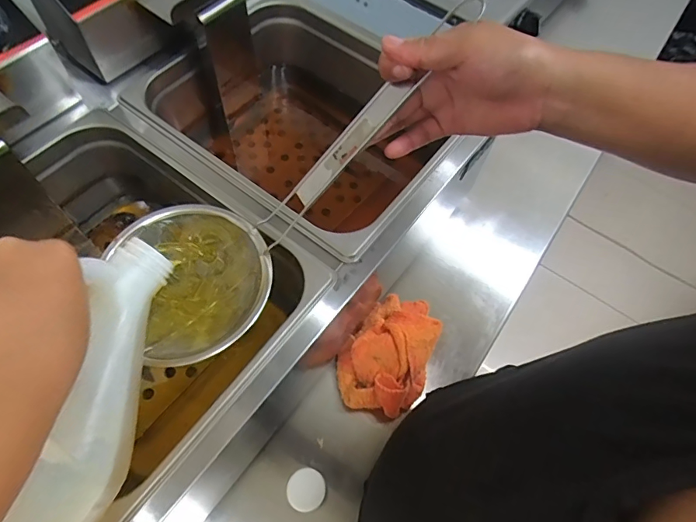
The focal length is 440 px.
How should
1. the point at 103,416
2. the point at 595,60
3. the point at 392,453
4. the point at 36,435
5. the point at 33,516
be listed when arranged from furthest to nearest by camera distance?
the point at 392,453 → the point at 595,60 → the point at 103,416 → the point at 33,516 → the point at 36,435

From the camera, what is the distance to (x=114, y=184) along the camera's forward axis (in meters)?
0.50

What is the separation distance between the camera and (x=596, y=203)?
56.96 inches

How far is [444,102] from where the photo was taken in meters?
0.32

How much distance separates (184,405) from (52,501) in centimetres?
23.3

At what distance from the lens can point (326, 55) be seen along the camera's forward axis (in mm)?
592

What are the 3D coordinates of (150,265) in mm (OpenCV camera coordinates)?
(-129, 3, 289)

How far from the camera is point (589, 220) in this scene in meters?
1.52

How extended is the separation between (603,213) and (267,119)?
1.29m

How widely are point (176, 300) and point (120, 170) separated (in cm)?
21.5

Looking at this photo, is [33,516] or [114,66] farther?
[114,66]

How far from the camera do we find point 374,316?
1.719ft

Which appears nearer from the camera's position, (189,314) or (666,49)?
(189,314)

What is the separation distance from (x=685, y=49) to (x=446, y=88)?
1.55m

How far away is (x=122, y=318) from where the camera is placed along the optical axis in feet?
0.91

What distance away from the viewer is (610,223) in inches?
59.15

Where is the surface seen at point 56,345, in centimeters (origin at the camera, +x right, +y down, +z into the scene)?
(-13.1, 3.8, 19.9)

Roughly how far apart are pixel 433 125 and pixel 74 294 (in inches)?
10.13

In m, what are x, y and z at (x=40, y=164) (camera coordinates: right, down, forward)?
(-0.313, -0.098, 0.452)

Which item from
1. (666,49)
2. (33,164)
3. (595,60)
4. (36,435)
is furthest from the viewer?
(666,49)

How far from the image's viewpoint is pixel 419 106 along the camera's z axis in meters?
0.32

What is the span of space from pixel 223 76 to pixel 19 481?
1.556 ft

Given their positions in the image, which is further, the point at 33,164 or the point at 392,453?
the point at 33,164
